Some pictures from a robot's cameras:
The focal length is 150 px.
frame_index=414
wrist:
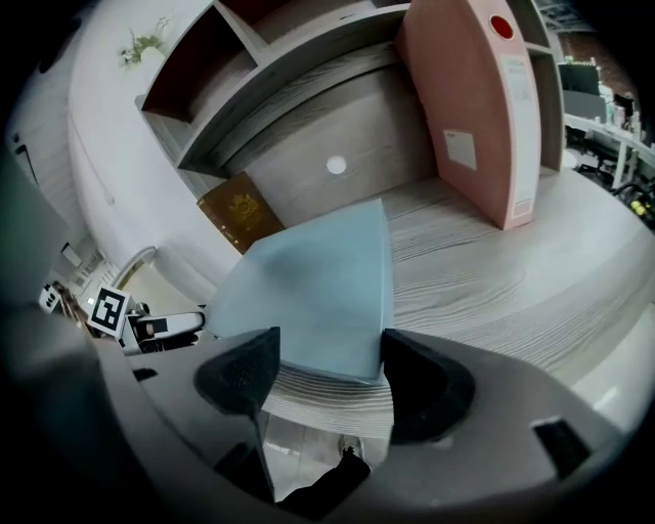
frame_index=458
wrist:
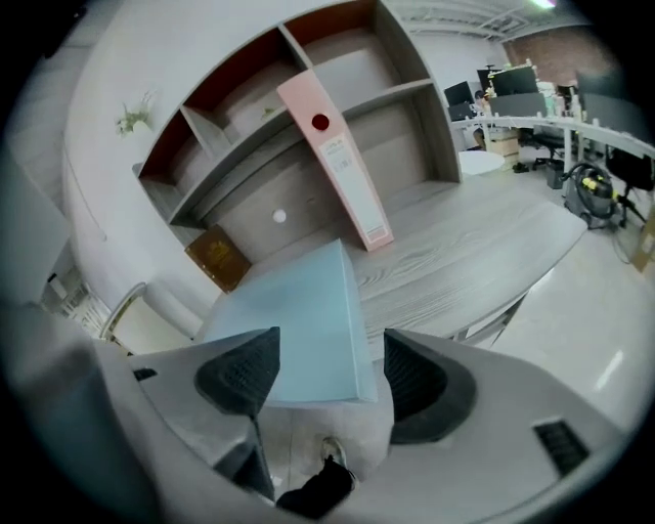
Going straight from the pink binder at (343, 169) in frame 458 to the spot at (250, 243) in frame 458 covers 50.6 centimetres.
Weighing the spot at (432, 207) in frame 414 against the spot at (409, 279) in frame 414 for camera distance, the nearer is the spot at (409, 279) in frame 414.
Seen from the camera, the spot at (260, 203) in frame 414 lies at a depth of 41.8 centimetres.
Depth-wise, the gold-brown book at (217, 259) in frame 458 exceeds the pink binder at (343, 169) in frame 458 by 26.8 centimetres.
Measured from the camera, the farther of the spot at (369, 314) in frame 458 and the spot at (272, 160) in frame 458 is the spot at (272, 160) in frame 458.
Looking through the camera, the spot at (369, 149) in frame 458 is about 40.7 centimetres away.
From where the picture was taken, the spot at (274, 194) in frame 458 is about 48.4 centimetres away.
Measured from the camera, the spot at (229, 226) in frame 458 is 53.8 centimetres away.
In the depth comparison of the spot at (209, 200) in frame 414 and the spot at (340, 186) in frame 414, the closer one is the spot at (209, 200) in frame 414.
